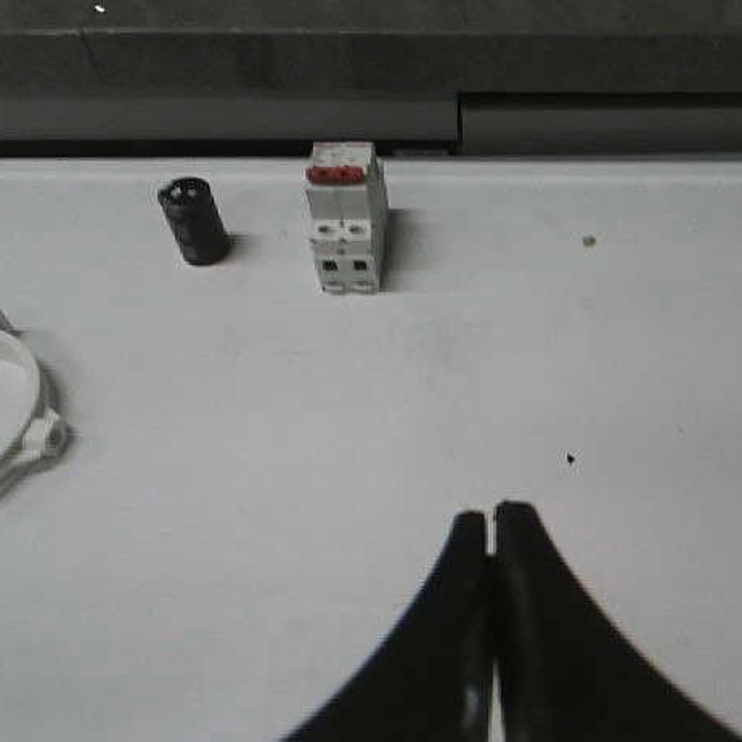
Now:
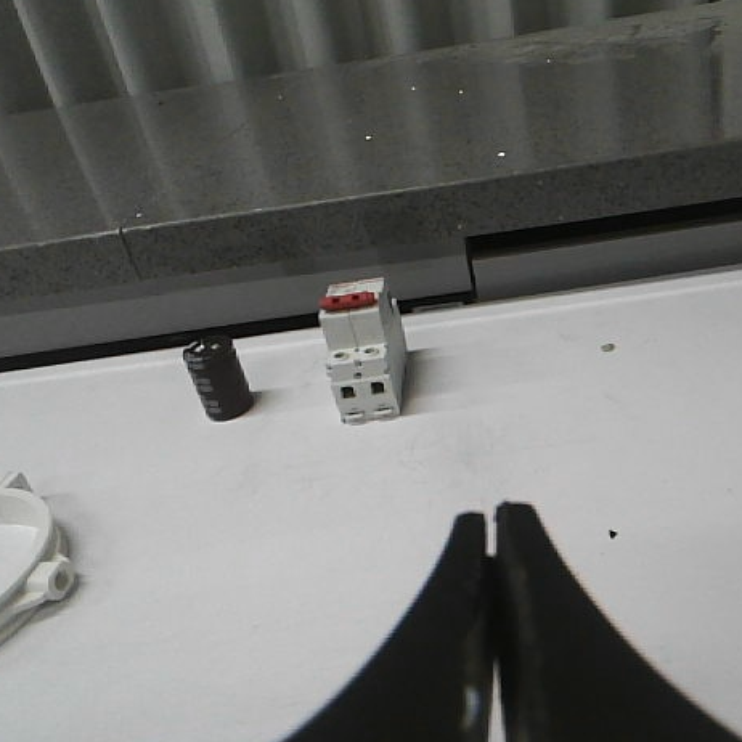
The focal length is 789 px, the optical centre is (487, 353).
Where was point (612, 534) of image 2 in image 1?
[570, 458]
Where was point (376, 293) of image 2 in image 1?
[364, 166]
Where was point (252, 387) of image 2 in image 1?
[228, 229]
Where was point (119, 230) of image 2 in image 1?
[79, 29]
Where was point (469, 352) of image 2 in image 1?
[451, 221]
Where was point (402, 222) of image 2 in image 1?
[395, 68]
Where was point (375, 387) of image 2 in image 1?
[357, 265]
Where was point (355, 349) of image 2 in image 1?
[340, 223]
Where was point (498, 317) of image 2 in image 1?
[483, 179]
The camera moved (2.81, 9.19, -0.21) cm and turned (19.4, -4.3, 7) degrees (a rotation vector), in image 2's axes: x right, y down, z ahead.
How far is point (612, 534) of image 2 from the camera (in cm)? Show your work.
Same point in image 1: (570, 458)
Lens distortion: small
Corrected for the turn = (570, 458) rotated by (-19.4, 4.3, -7) degrees = (675, 740)
Parallax in y = 740 - 534 = 206 px
Pixels from centre = 740 - 353 = 387 px
Depth = (focal length · move down - pixels from centre · move ahead) / parallax = (789 · 9.19 - 387 · (-0.21)) / 206 = (7250.91 - (-81.27)) / 206 = 7332.18 / 206 = 35.6 cm
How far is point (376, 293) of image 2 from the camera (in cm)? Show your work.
Same point in image 1: (364, 166)
Lens distortion: small
Corrected for the turn = (364, 166) rotated by (-19.4, 4.3, -7) degrees = (421, 449)
Parallax in y = 449 - 293 = 156 px
Pixels from centre = 449 - 353 = 96 px
Depth = (focal length · move down - pixels from centre · move ahead) / parallax = (789 · 9.19 - 96 · (-0.21)) / 156 = (7250.91 - (-20.16)) / 156 = 7271.07 / 156 = 46.6 cm
